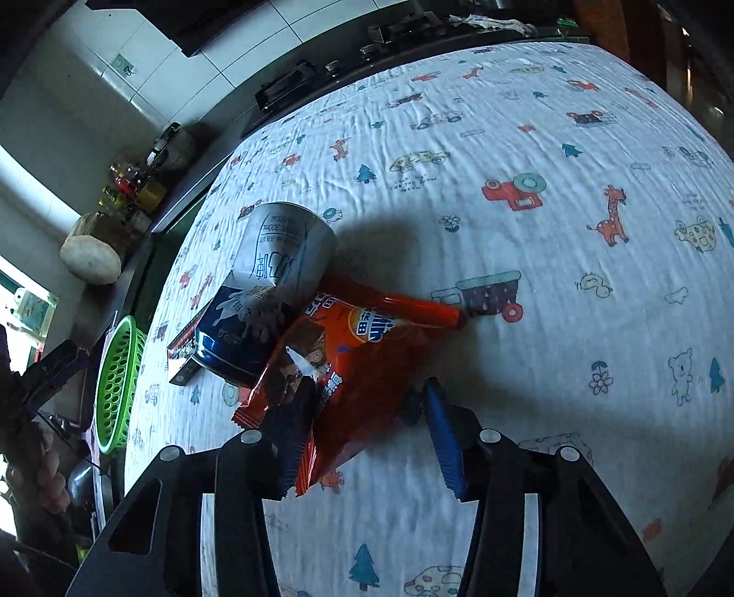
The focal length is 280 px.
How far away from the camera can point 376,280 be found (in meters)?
0.176

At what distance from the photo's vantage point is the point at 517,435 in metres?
0.105

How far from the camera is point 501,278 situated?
5.45 inches

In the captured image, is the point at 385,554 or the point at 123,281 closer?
the point at 385,554

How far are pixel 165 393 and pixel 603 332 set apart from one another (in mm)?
380

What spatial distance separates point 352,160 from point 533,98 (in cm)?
20.3

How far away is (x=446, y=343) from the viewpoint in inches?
5.48

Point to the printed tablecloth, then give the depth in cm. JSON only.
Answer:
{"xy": [550, 229], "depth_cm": 13.4}

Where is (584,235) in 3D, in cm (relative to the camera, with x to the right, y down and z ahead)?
(12.6, -4.5, 12.2)

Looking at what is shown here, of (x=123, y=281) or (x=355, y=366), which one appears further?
(x=123, y=281)

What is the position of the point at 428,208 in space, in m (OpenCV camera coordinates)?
(0.043, -0.072, 0.181)

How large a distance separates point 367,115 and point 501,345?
1.049ft

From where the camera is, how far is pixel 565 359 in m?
0.107

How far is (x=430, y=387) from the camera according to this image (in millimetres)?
109

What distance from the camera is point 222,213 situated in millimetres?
360

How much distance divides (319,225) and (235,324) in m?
0.075

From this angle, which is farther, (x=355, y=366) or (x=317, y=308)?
(x=317, y=308)

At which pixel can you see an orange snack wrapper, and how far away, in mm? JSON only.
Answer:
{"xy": [367, 362], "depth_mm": 114}

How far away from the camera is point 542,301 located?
12.3cm
